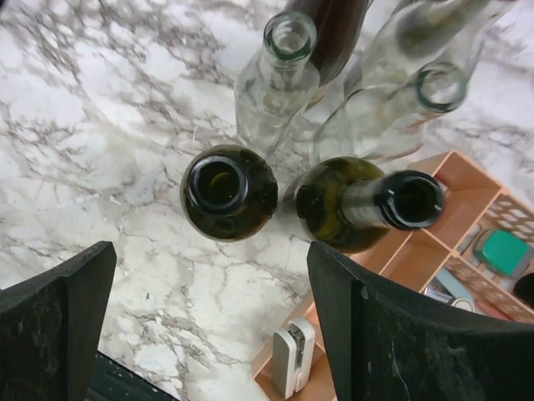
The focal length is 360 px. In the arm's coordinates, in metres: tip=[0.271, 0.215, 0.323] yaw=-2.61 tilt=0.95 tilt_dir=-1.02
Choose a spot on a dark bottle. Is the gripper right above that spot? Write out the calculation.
Dark bottle: at (229, 184)
Where the gripper would land: (223, 240)
Error right in the image ≈ 0.007 m
Error up in the image ≈ 0.030 m
Image right, in the arm's axes = (cos(yaw), sin(yaw)) = (cos(-2.61), sin(-2.61)) = (-0.862, -0.507)
Image up, in the arm's axes = (-sin(yaw), cos(yaw)) = (0.507, -0.862)
Move = error right · image right + error up · image up = 0.007 · (-0.862, -0.507) + 0.030 · (0.507, -0.862) = (0.009, -0.029) m
Target = tip + move = (0.271, 0.215) + (0.009, -0.029) = (0.280, 0.186) m
Distance to move = √(0.009² + (-0.029)²) = 0.030 m
Lined up (within 0.02 m)? 0.030 ≥ 0.02, so no
